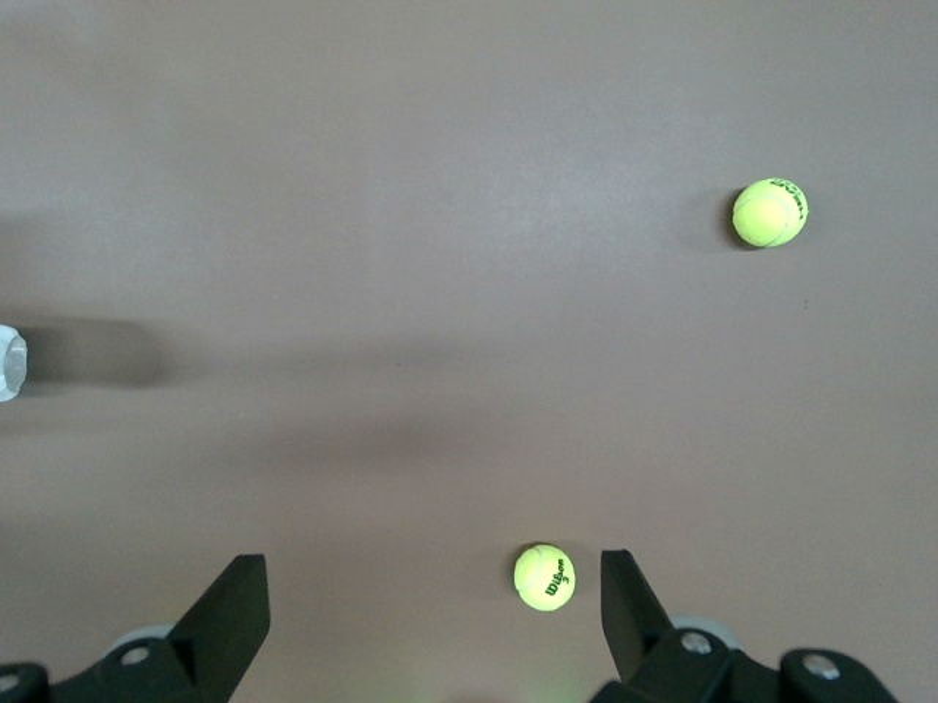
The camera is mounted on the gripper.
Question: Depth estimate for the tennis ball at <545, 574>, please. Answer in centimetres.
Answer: 61.1cm

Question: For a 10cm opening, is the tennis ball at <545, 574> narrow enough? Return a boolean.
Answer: True

